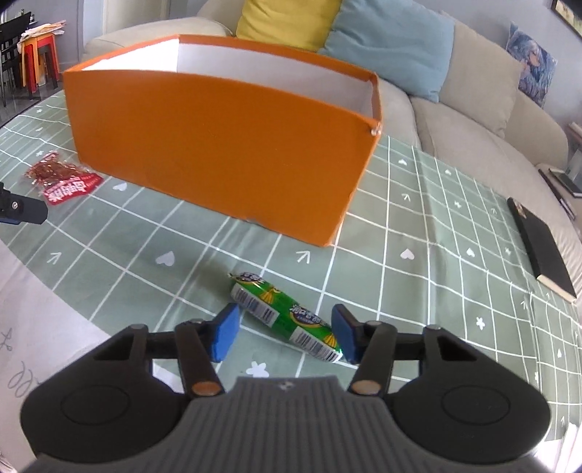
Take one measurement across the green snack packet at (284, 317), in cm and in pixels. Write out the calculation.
Real span ~ 2.3 cm
Edge pixels: (275, 332), (296, 301)
Span in the image = sqrt((296 - 275)**2 + (332 - 301)**2) = 37 px
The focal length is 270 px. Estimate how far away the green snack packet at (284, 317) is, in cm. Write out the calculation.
Depth = focal length * real span / span in the image = 270 * 2.3 / 37 = 16.8 cm
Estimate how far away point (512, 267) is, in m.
0.278
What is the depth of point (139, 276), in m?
0.178
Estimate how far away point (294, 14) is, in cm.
73.9
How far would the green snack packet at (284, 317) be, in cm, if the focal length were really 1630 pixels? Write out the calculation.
Depth = focal length * real span / span in the image = 1630 * 2.3 / 37 = 101.3 cm
